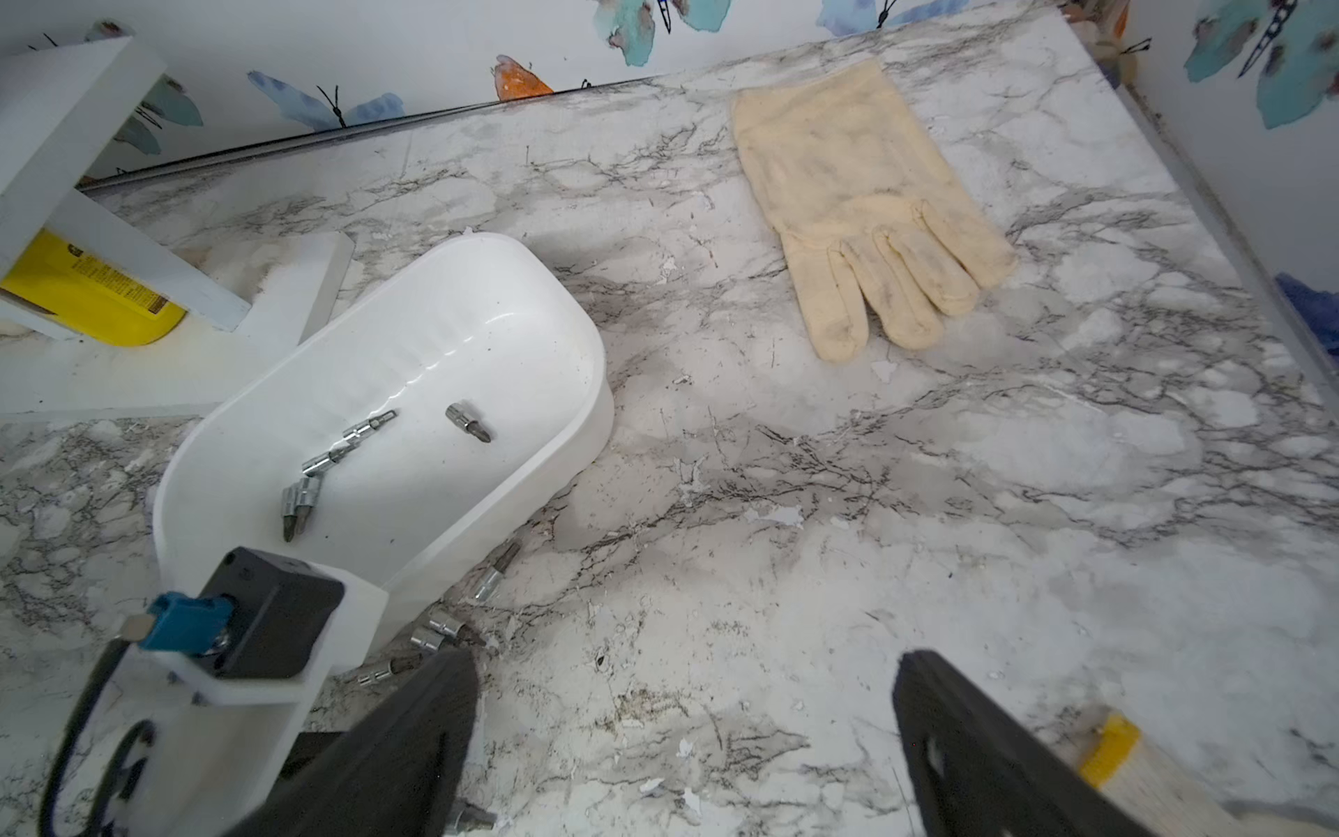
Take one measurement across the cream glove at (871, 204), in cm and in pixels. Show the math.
True size ≈ 12.8 cm
Edges: (780, 241), (953, 172)
Size in the image = √((953 - 780)² + (241 - 172)²) = 186 px
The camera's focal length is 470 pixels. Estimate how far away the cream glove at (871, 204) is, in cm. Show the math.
Distance from the camera = focal length · true size / size in the image = 470 · 12.8 / 186 = 32.3 cm
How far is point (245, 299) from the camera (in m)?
0.380
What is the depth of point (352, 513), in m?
0.304
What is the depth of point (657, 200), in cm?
37.5
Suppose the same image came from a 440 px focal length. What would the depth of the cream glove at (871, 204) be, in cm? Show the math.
Distance from the camera = focal length · true size / size in the image = 440 · 12.8 / 186 = 30.3 cm
